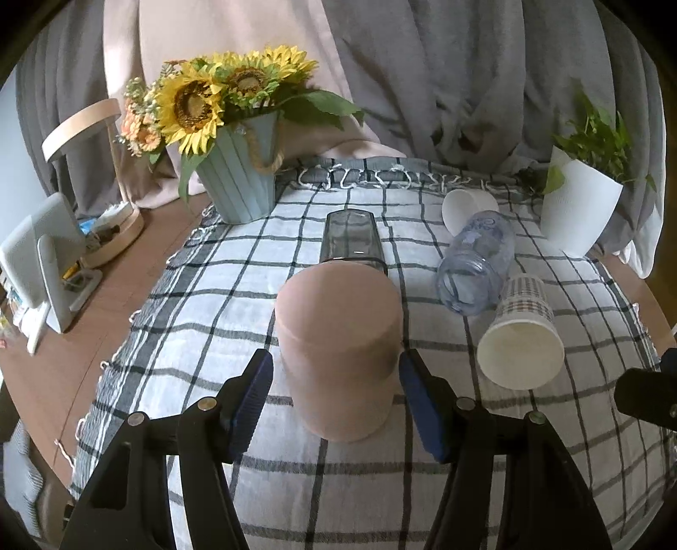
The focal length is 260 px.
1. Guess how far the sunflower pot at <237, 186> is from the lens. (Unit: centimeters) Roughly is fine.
33cm
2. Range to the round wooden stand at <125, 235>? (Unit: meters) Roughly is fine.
0.37m
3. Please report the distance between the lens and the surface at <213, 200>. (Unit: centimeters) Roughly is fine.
35cm
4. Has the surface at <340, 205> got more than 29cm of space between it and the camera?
yes
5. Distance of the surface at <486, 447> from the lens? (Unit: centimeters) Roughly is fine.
5cm
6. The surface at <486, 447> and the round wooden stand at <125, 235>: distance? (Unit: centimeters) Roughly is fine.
57cm
